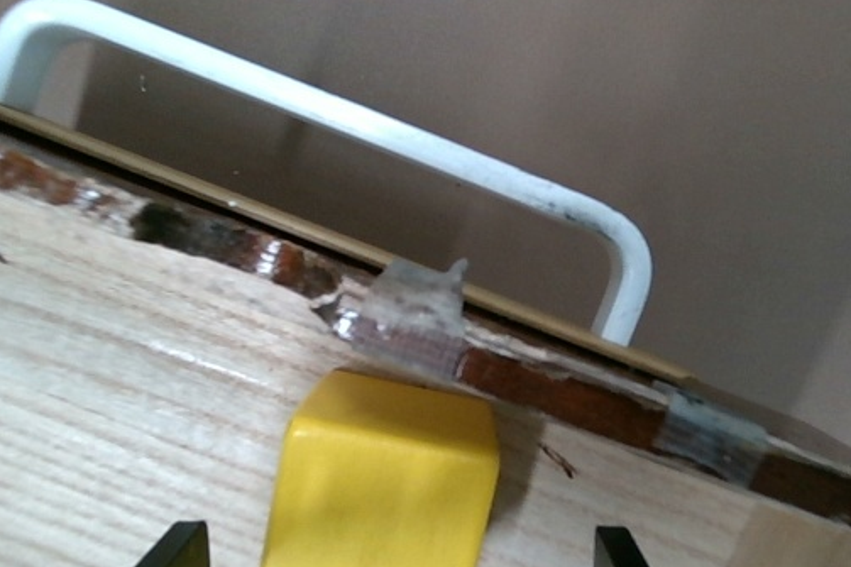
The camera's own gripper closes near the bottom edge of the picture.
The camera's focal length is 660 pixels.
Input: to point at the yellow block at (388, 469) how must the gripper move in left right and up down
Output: 0.3 centimeters left, 2.5 centimeters up.
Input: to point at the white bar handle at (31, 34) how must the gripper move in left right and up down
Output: 8.8 centimeters left, 12.4 centimeters up.
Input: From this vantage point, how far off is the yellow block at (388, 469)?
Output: 14.5 centimeters.
